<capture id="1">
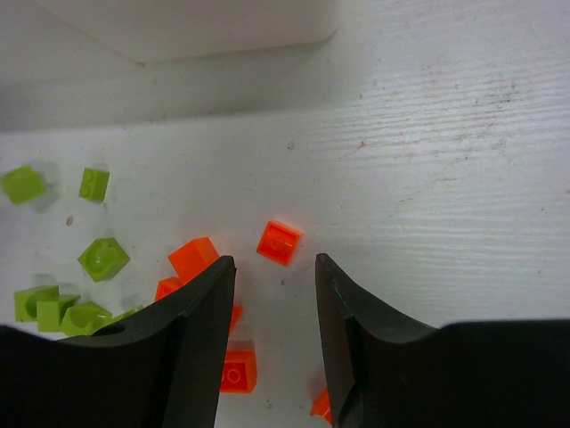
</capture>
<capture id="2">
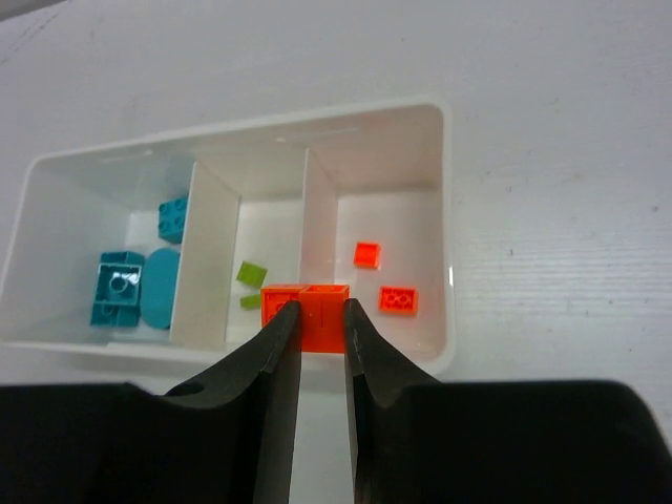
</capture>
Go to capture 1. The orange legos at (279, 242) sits 16 cm from the camera.
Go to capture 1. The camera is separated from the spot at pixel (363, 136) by 16 cm.
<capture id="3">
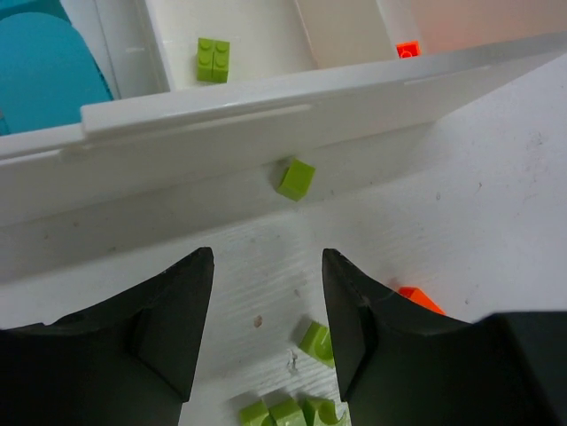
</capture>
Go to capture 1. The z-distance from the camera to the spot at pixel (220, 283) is 11 cm.
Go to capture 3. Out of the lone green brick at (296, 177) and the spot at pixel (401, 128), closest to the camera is the lone green brick at (296, 177).
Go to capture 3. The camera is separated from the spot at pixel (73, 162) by 10 cm.
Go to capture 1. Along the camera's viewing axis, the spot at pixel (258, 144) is 17 cm out.
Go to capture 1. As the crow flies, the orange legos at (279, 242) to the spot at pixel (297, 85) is 7 cm.
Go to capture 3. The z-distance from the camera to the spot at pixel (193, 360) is 12 cm.
